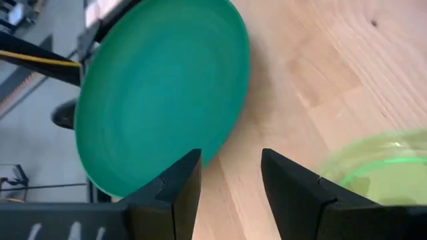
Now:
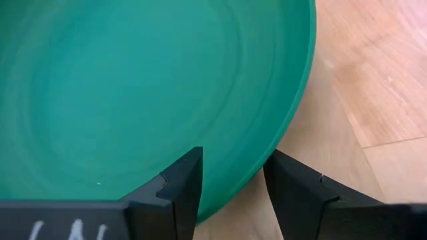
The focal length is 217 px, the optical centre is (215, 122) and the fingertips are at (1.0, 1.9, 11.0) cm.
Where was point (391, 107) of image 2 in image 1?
[318, 82]
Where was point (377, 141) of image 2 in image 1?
[313, 104]
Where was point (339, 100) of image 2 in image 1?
[290, 85]
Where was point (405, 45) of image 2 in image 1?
[322, 40]
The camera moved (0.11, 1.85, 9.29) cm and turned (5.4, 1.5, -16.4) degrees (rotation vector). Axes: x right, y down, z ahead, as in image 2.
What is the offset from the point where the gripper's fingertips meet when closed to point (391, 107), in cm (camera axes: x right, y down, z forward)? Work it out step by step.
In image 1: (318, 82)
Lens distortion: small
Without the rotation = (318, 82) rotated by (-5.4, -1.5, 16.4) degrees = (315, 132)
Disparity in x = 315 − 391 = -76 px
Pixels from centre = 315 − 215 = 100 px
Depth = (focal length × move right − pixels from centre × move ahead) / disparity = (217 × 0.11 − 100 × 9.29) / (-76) = (23.87 − 929) / (-76) = -905.13 / (-76) = 11.9 cm
Right of the camera ≈ 9.9 cm
Down from the camera ≈ -0.8 cm
From the fingertips = (right, down, depth) − fingertips = (9.9, -0.8, 11.9) − (1.0, 1.9, 11.0) = (8.9, -2.7, 0.9) cm
Would the fingertips close on that exact spot? no
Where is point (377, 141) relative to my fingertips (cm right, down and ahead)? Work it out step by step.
In image 1: (313, 104)
Lens distortion: small
Without the rotation = (313, 104) rotated by (-5.4, -1.5, 16.4) degrees = (305, 152)
Disparity in x = 305 − 377 = -72 px
Pixels from centre = 305 − 215 = 90 px
Depth = (focal length × move right − pixels from centre × move ahead) / disparity = (217 × 0.11 − 90 × 9.29) / (-72) = (23.87 − 836.1) / (-72) = -812.23 / (-72) = 11.3 cm
Right of the camera ≈ 8.6 cm
Down from the camera ≈ 1.0 cm
From the fingertips = (right, down, depth) − fingertips = (8.6, 1.0, 11.3) − (1.0, 1.9, 11.0) = (7.6, -0.9, 0.3) cm
Would the fingertips close on that exact spot? no
